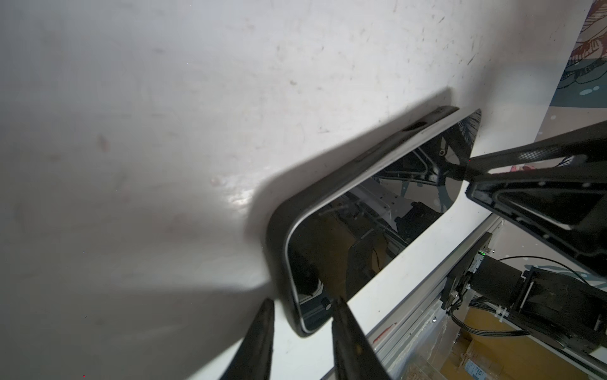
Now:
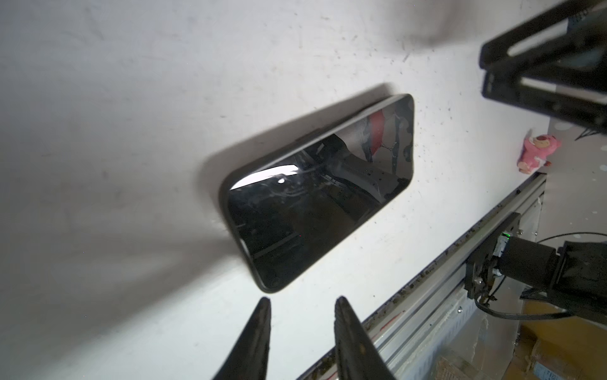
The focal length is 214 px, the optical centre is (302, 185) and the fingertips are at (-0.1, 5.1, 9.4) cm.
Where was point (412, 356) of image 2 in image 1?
[392, 364]
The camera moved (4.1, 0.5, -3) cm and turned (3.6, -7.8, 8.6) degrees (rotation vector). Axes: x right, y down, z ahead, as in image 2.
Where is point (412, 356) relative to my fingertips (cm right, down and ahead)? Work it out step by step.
Match in image 1: (392, 364)
Lens distortion: small
Without the rotation = (392, 364) rotated by (-3.6, 7.8, -8.6) degrees = (467, 384)
Shift in x = 467 − 412 = 55 px
Pixels from centre = 467 − 302 = 165 px
Depth = (focal length × move right − pixels from centre × move ahead) ÷ shift = (214 × 4.1 − 165 × (-3)) ÷ 55 = (877.4 − (-495)) ÷ 55 = 1372.4 ÷ 55 = 25.0 cm
Right of the camera ≈ 12.9 cm
Down from the camera ≈ 18.7 cm
Offset = (right, down, depth) − fingertips = (12.9, 18.7, 25.0) − (-0.1, 5.1, 9.4) = (13.0, 13.6, 15.6) cm
Between the fingers? no
